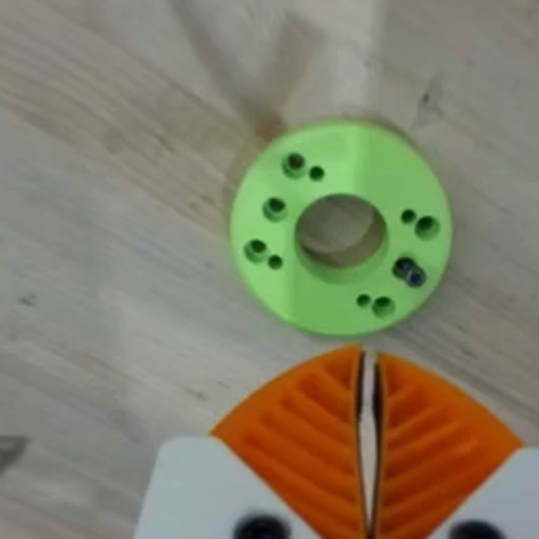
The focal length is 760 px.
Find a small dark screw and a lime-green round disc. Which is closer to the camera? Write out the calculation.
Small dark screw: at (262, 531), depth ≈ 11.7 cm
Lime-green round disc: at (330, 158), depth ≈ 29.4 cm
Compare the depths: 11.7 < 29.4
Answer: small dark screw
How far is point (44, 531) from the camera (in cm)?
39.3
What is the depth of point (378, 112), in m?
0.306
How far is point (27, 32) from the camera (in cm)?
29.0
